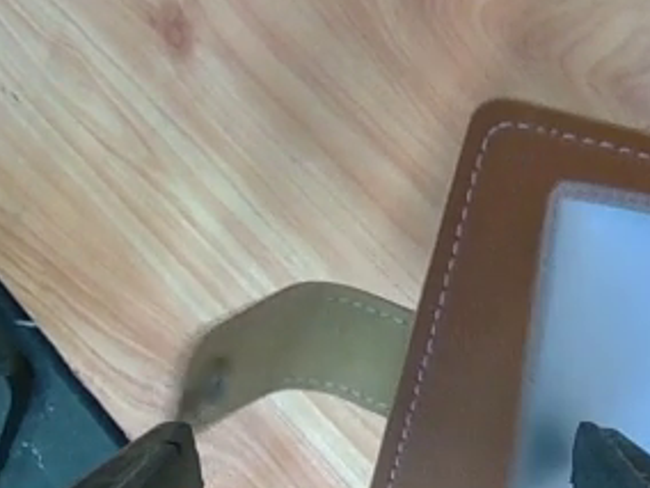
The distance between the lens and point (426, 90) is 0.210 meters.
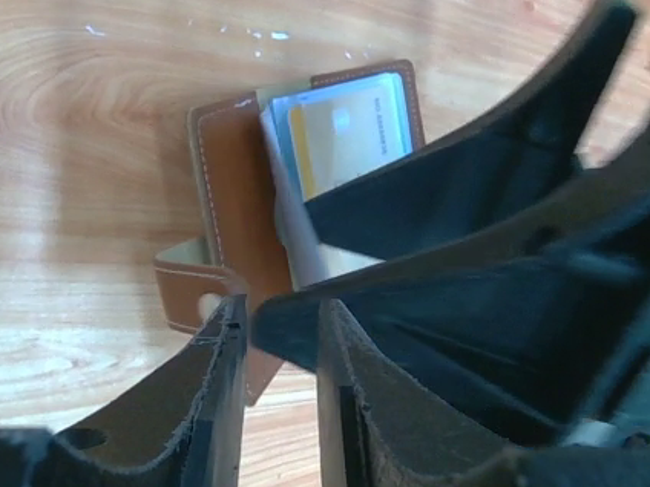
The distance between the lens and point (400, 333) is 0.162 meters.
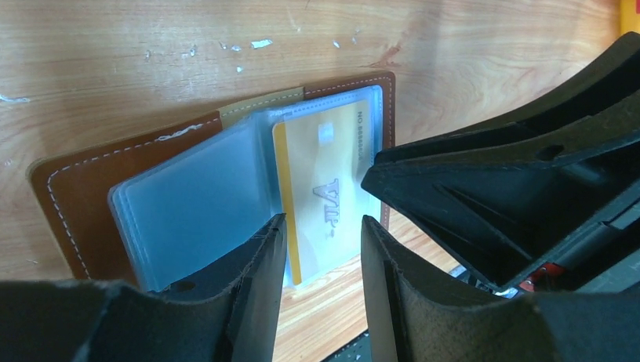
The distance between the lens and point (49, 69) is 0.096 meters.
